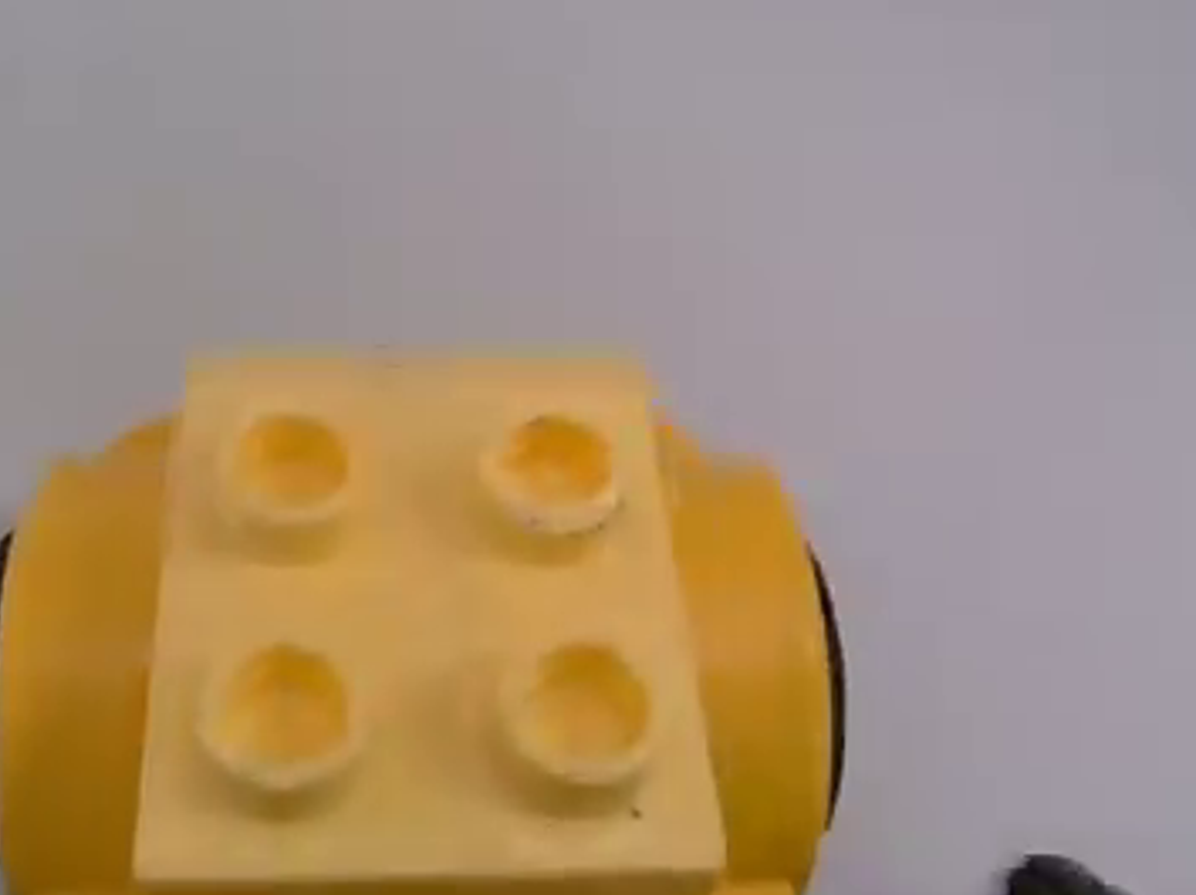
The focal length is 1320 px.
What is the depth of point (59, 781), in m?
0.084
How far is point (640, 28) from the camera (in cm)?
18.7
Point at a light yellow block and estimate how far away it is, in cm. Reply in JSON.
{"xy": [427, 764], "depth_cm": 7.2}
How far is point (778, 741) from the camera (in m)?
0.087
